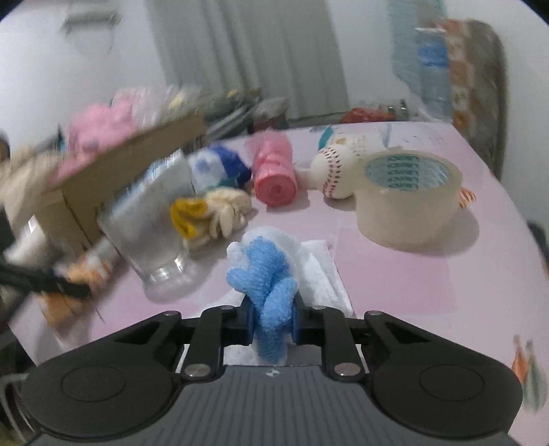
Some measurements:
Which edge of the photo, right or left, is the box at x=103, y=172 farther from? Right.
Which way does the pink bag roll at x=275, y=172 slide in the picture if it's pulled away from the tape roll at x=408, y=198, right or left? Left.
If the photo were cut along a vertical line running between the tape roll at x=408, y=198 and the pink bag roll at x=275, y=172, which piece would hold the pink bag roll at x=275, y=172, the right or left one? Left.
